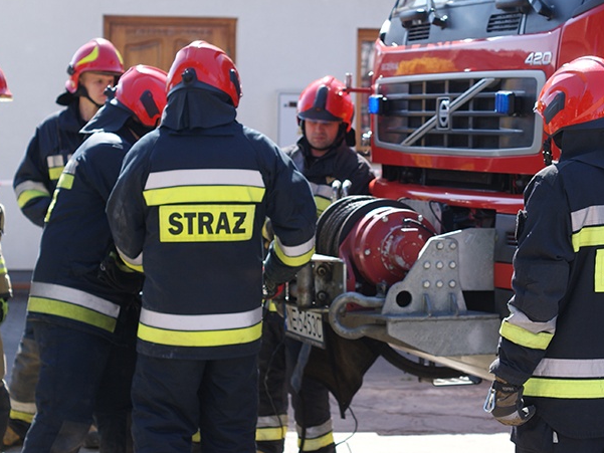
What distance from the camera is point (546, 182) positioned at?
358 centimetres

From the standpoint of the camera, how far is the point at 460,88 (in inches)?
199

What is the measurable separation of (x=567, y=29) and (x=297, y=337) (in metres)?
1.84

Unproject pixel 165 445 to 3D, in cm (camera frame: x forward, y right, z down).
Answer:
(414, -51, 83)

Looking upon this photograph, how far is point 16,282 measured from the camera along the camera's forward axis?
431 inches

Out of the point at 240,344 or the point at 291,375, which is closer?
the point at 240,344

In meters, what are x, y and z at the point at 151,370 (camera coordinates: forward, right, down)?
(4.20, -0.57, 0.55)

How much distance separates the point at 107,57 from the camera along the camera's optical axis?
6.28 m

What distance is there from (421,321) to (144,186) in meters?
1.24

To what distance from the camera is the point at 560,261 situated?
138 inches

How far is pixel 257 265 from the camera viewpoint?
4.28 m

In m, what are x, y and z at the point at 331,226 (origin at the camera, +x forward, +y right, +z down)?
(4.99, 0.13, 0.00)

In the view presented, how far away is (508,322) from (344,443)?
118 inches

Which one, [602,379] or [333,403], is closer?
[602,379]

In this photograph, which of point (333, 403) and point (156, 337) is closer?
point (156, 337)

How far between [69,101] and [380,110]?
1.89 meters

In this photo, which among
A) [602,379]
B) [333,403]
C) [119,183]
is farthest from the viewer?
[333,403]

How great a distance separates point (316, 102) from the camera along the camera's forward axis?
19.7 feet

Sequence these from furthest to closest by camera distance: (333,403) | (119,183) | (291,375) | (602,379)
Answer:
(333,403)
(291,375)
(119,183)
(602,379)

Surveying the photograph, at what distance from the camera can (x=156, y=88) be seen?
4.79m

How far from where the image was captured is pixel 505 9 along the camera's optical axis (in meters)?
4.82

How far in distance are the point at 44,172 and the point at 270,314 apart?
1540 millimetres

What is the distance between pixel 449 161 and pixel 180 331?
1680 millimetres
